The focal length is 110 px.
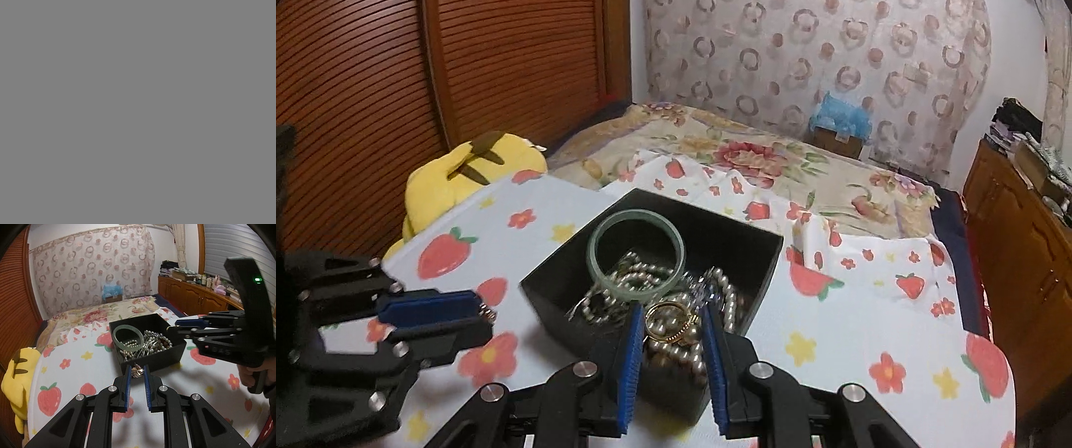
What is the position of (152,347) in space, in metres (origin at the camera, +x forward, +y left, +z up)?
(0.232, -0.032, -0.026)

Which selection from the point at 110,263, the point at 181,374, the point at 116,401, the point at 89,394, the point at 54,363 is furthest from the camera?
the point at 110,263

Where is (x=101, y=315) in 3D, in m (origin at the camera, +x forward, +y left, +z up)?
(1.048, 0.383, 0.212)

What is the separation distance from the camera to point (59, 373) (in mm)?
197

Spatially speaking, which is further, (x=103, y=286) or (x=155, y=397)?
(x=103, y=286)

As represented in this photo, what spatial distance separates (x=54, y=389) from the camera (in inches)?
6.35

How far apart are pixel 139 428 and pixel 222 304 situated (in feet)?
4.595

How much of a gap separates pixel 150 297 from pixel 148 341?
1303 millimetres

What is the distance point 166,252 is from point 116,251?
3.352 ft

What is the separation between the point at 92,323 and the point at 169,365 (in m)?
0.887

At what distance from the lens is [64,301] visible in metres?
1.580

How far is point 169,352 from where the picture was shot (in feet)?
0.597

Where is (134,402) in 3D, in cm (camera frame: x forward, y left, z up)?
(15.7, 0.6, -11.2)

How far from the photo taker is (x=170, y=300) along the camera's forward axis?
1930mm

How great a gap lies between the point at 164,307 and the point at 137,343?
2.727 feet

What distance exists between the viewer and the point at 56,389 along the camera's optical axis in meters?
0.162

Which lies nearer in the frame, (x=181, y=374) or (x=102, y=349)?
(x=181, y=374)

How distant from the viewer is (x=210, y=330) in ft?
0.356

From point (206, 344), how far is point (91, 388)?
202 millimetres

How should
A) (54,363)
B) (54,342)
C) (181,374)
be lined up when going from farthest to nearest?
1. (54,342)
2. (54,363)
3. (181,374)

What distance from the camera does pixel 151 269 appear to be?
187.6cm

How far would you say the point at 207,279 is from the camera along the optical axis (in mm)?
1262

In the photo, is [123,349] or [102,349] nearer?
[123,349]
